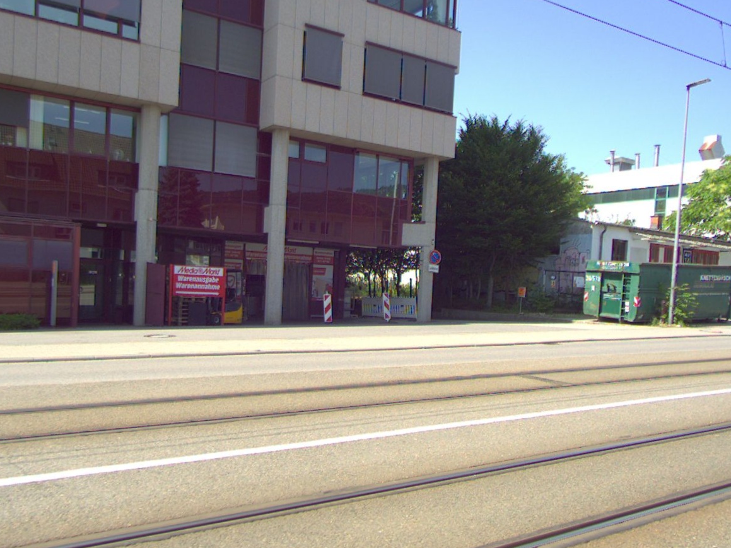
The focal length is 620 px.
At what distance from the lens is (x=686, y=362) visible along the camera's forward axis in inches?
456

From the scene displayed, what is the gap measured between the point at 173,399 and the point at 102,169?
1608 centimetres

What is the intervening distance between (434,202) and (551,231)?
5.79 metres

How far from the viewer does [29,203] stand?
61.6 feet

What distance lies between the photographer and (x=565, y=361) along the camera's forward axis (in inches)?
428

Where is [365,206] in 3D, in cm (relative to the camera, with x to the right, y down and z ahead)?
(-7, -274, 2667)

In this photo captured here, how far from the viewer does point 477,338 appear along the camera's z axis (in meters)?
16.3

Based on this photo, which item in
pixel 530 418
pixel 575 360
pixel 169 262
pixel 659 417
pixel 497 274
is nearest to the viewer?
pixel 530 418

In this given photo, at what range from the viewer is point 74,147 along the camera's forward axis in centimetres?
2359

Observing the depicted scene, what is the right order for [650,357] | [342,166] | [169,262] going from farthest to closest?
[342,166], [169,262], [650,357]

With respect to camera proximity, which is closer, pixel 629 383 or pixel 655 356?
pixel 629 383

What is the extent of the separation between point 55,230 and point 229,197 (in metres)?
6.83

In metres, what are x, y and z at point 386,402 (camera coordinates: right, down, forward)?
(0.21, 1.31, 6.60)

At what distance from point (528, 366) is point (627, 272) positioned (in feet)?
59.6

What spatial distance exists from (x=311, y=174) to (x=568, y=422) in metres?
20.0

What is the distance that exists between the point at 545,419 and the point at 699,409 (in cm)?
208

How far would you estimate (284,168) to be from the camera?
24.4 m

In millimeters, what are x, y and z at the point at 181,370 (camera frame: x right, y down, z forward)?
(-2716, 1358, 8854)

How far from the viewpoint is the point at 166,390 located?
6636mm

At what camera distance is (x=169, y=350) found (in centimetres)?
1132

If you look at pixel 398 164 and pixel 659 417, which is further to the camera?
pixel 398 164

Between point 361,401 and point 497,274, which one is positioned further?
point 497,274

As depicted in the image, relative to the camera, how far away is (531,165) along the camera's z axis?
30.4 metres
